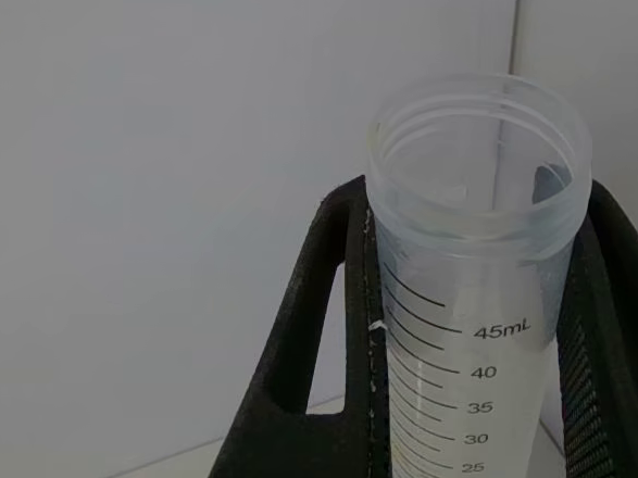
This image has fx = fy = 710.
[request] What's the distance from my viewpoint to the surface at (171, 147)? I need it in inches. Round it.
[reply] Around 11 inches.
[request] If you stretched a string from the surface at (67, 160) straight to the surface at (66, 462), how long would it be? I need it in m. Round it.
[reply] ~0.17 meters
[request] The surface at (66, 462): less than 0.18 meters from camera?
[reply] Nope
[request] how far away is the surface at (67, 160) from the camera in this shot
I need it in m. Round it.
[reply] Maybe 0.26 meters.
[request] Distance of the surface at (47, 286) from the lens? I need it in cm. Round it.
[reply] I'd estimate 29 centimeters.
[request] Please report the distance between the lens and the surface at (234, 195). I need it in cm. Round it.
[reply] 30 centimeters from the camera.
